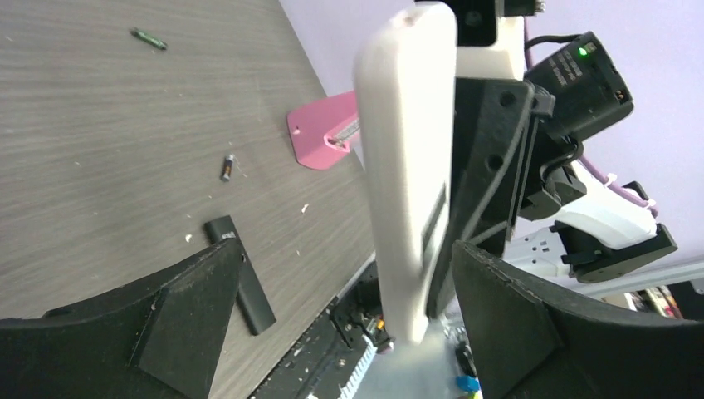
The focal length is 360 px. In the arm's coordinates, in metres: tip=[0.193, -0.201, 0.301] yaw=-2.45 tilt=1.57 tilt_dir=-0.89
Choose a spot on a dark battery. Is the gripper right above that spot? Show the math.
Dark battery: at (227, 167)
Where the gripper would land: (344, 244)
Offset right in the picture ≈ 0.070 m (measured parallel to the ground, though from here the point appears left of the landing spot)
Offset up in the picture ≈ 0.273 m
Picture right, in the arm's axes = (cos(yaw), sin(yaw)) = (cos(-2.45), sin(-2.45)) = (-0.770, -0.638)
Picture up, in the arm's axes = (-sin(yaw), cos(yaw)) = (0.638, -0.770)
Move = offset right × picture right + offset up × picture up = 0.070 × (-0.770, -0.638) + 0.273 × (0.638, -0.770) = (0.120, -0.255) m
Goal = tip + move = (0.193, -0.201) + (0.120, -0.255) = (0.313, -0.456) m
Distance to move = √(0.120² + (-0.255)²) = 0.282 m
Lined up (within 0.02 m)? 0.282 ≥ 0.02, so no
